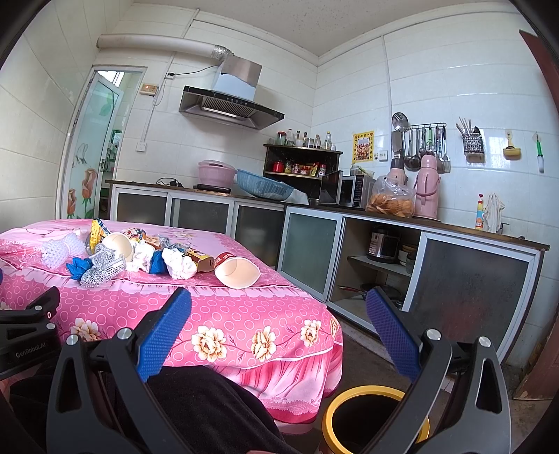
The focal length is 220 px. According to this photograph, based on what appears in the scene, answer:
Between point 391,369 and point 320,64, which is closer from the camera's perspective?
point 391,369

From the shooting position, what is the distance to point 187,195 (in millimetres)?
1375

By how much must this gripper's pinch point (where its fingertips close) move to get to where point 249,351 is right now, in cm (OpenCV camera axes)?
(-4.4, 14.1, 14.1)

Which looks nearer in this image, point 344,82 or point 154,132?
point 154,132

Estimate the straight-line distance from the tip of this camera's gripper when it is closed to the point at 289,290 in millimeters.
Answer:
307

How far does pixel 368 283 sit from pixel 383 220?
0.676 metres

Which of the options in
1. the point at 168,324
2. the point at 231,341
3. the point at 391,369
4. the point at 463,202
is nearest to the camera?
the point at 168,324

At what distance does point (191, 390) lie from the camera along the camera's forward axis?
6.82 inches

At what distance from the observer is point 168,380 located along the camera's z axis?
0.588 ft

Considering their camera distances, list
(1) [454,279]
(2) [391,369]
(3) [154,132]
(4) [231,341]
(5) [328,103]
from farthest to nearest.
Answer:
(5) [328,103], (3) [154,132], (2) [391,369], (1) [454,279], (4) [231,341]

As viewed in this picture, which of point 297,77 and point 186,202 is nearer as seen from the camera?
point 186,202

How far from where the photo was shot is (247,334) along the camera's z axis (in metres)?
0.277

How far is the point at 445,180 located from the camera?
114.5cm

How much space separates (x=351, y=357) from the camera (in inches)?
36.68

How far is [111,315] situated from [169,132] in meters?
1.995

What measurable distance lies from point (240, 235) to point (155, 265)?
4.327 ft

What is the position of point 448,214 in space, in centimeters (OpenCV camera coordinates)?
(114.2, -8.6, 112.5)

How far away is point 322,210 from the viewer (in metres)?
1.421

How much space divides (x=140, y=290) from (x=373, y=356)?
1.140 metres

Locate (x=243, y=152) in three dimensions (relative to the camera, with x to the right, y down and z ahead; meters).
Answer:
(-0.375, -0.785, 2.126)

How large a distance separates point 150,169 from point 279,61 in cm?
199.8

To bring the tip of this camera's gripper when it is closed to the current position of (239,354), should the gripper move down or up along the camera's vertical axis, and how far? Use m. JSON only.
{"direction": "down", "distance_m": 0.141}

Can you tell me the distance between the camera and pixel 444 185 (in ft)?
3.796

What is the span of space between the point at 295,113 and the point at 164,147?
155.4 cm

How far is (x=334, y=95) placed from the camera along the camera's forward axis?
7.050 feet

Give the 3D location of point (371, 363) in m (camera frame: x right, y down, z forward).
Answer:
(0.471, 0.695, 0.872)

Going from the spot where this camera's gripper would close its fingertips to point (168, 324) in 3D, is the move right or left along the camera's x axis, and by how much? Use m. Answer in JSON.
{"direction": "left", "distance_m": 0.050}
